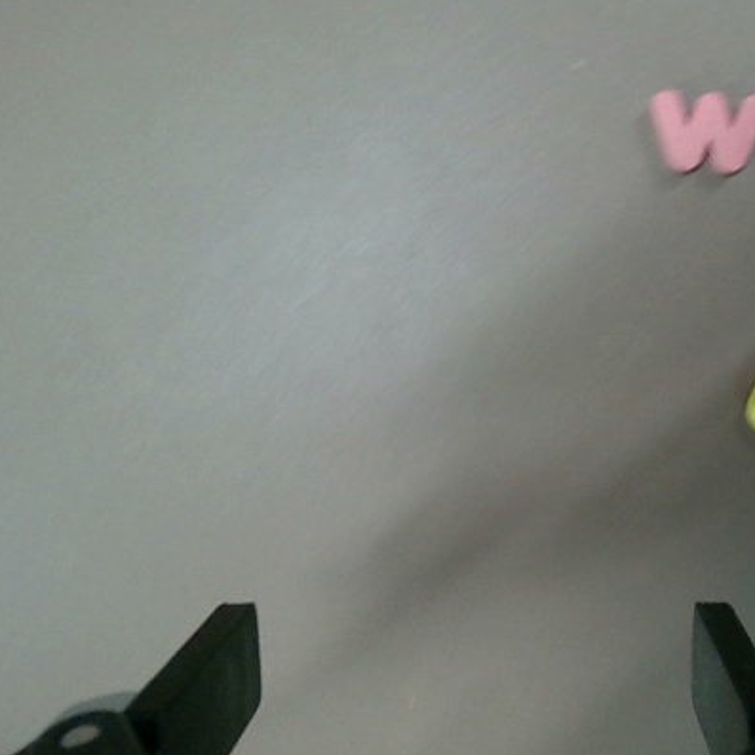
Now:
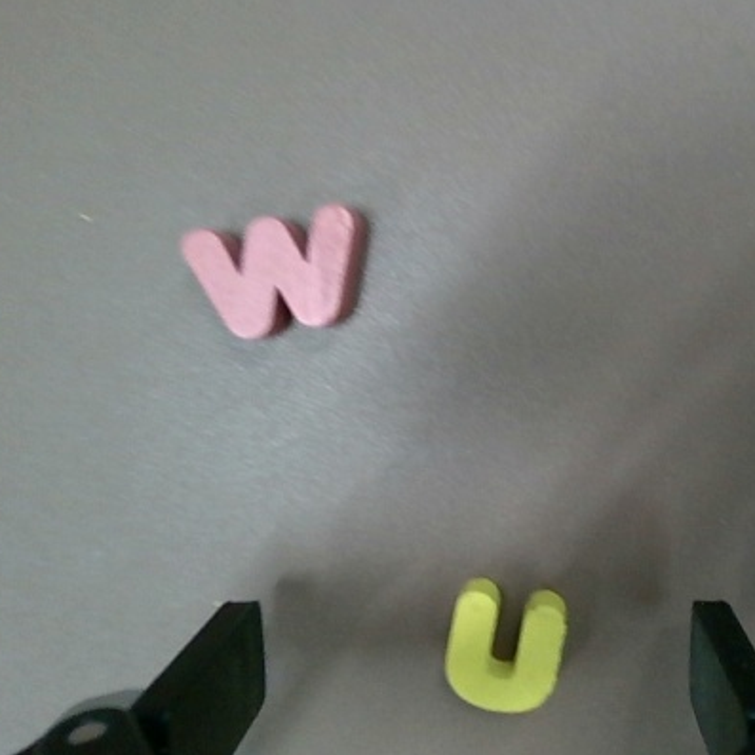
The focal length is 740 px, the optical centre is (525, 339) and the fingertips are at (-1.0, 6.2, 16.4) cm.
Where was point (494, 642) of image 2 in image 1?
out of view
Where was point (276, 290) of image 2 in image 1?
[708, 142]
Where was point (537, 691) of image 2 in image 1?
out of view
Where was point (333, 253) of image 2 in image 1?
[751, 127]
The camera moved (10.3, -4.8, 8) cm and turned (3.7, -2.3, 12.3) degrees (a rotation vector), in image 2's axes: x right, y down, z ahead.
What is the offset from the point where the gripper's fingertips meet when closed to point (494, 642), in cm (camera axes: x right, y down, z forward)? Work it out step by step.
Match in image 1: out of view, so can't triangulate
Depth by eye: about 15.6 cm
Right of the camera = (x - centre x) * depth / focal length = (494 - 525) * 15.6 / 740 = -0.7 cm
Down from the camera = (y - centre y) * depth / focal length = (642 - 339) * 15.6 / 740 = 6.4 cm
From the fingertips = (right, down, depth) - fingertips = (-0.7, 6.4, 15.6) - (-1.0, 6.2, 16.4) = (0.3, 0.2, -0.8) cm
Would the fingertips close on that exact spot? yes
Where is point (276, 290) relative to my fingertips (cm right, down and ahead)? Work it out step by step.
Match in image 1: (708, 142)
Lens distortion: small
Without the rotation = (708, 142) rotated by (-3.7, 2.3, -12.3) degrees = (695, 153)
Shift in x = 695 - 276 = 419 px
Pixels from centre = 695 - 525 = 170 px
Depth = (focal length * move right - pixels from centre * move ahead) / shift = (740 * 10.3 - 170 * 8) / 419 = (7622 - 1360) / 419 = 6262 / 419 = 14.9 cm
Right of the camera = (x - centre x) * depth / focal length = (276 - 525) * 14.9 / 740 = -5.0 cm
Down from the camera = (y - centre y) * depth / focal length = (290 - 339) * 14.9 / 740 = -1.0 cm
From the fingertips = (right, down, depth) - fingertips = (-5.0, -1.0, 14.9) - (-1.0, 6.2, 16.4) = (-4.0, -7.2, -1.5) cm
Would the fingertips close on that exact spot? no
